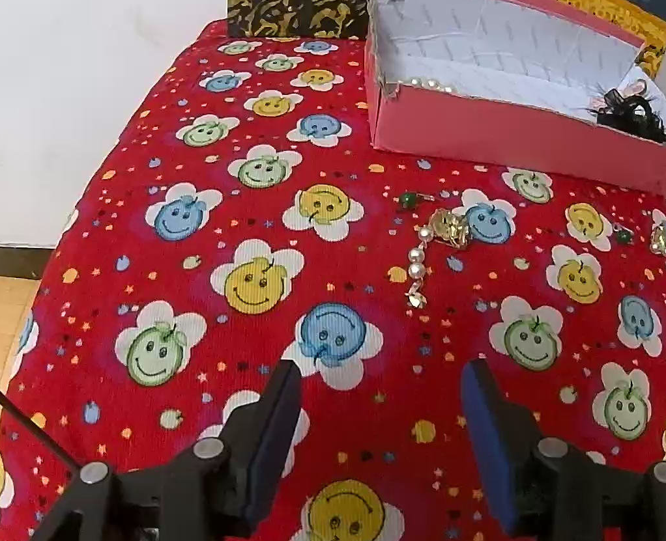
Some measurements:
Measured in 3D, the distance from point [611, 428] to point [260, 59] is 35.7 centimeters.
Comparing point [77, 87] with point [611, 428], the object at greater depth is point [77, 87].
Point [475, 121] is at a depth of 20.5 centimeters.
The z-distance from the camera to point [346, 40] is 34.7 centimeters.
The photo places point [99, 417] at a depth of 13.3 centimeters.
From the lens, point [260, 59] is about 30.8 centimeters away.
